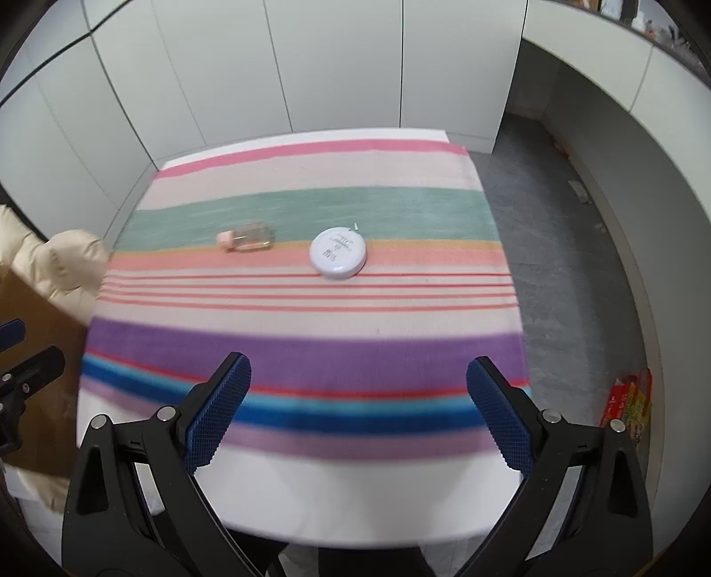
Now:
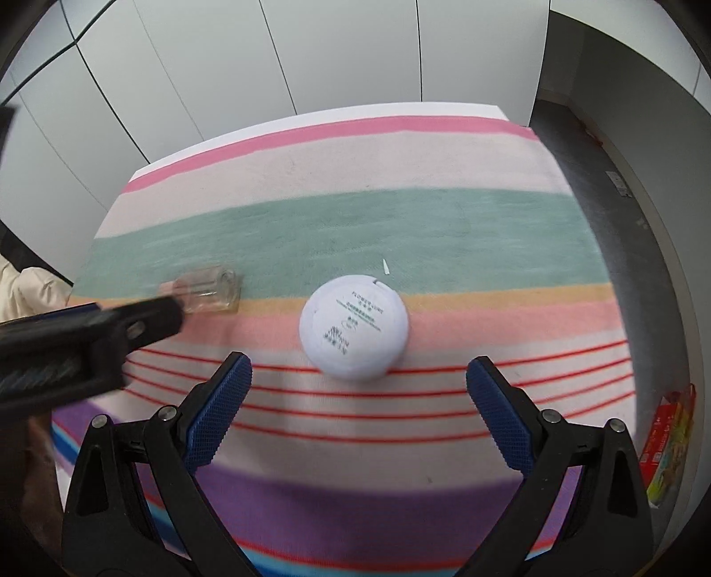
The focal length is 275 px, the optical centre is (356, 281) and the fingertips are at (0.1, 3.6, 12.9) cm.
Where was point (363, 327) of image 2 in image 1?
[343, 249]
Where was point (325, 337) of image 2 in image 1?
[323, 254]
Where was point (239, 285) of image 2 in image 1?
[272, 235]
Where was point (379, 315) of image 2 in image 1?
[351, 244]
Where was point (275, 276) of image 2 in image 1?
[294, 230]
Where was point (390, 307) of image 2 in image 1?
[357, 241]
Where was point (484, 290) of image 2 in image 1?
[410, 239]
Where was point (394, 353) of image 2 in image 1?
[358, 263]
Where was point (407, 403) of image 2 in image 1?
[364, 290]
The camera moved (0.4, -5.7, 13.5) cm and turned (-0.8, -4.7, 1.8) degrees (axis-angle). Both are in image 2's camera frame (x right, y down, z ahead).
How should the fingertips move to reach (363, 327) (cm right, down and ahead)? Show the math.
In image 1: (343, 249)
Lens distortion: small
With the camera's turn undone = (343, 249) rotated by (0.8, 4.7, -1.8) degrees = (365, 245)
Disparity in y = 245 − 327 = -82 px
Pixels from centre = 245 − 281 = -36 px
Depth = (focal length × move down − pixels from centre × move ahead) / disparity = (275 × (-5.7) − (-36) × 13.5) / (-82) = (-1567.5 − (-486)) / (-82) = -1081.5 / (-82) = 13.2 cm
Right of the camera = (x − centre x) × depth / focal length = (363 − 356) × 13.2 / 275 = 0.3 cm
Down from the camera = (y − centre y) × depth / focal length = (327 − 281) × 13.2 / 275 = 2.2 cm
From the fingertips = (right, down, depth) − fingertips = (0.3, 2.2, 13.2) − (0.1, 3.6, 12.9) = (0.2, -1.4, 0.3) cm
Between the fingers? maybe
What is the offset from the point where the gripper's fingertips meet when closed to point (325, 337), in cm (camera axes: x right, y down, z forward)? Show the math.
In image 1: (323, 254)
Lens distortion: small
With the camera's turn undone = (323, 254) rotated by (0.8, 4.7, -1.8) degrees = (345, 251)
Disparity in y = 251 − 337 = -86 px
Pixels from centre = 251 − 281 = -30 px
Depth = (focal length × move down − pixels from centre × move ahead) / disparity = (275 × (-5.7) − (-30) × 13.5) / (-86) = (-1567.5 − (-405)) / (-86) = -1162.5 / (-86) = 13.5 cm
Right of the camera = (x − centre x) × depth / focal length = (325 − 356) × 13.5 / 275 = -1.5 cm
Down from the camera = (y − centre y) × depth / focal length = (337 − 281) × 13.5 / 275 = 2.7 cm
From the fingertips = (right, down, depth) − fingertips = (-1.5, 2.7, 13.5) − (0.1, 3.6, 12.9) = (-1.6, -0.9, 0.6) cm
Between the fingers? maybe
